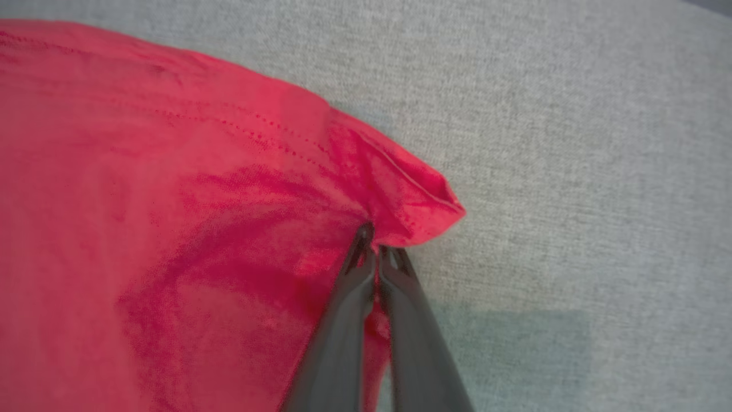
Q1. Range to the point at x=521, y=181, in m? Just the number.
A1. 0.088

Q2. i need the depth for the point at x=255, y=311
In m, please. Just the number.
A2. 0.092

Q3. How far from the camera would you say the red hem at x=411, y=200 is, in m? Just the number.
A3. 0.087

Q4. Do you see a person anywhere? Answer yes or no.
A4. No.

